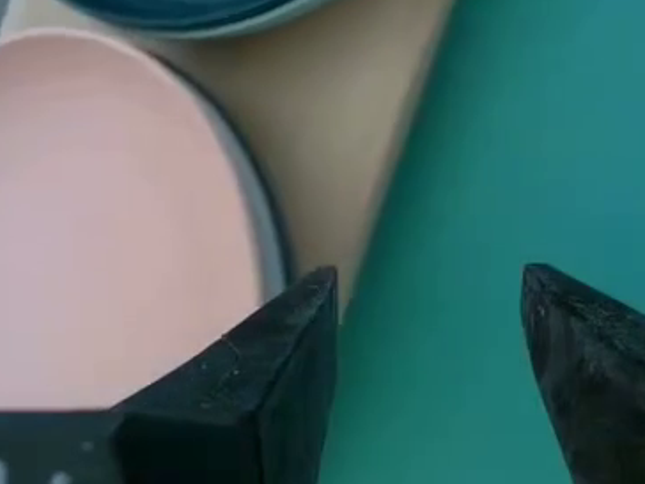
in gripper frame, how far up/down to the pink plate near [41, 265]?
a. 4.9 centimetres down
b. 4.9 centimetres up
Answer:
a
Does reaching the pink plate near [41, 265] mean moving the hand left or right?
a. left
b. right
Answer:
a
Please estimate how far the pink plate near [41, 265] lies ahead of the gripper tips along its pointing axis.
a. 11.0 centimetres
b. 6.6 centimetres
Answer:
a
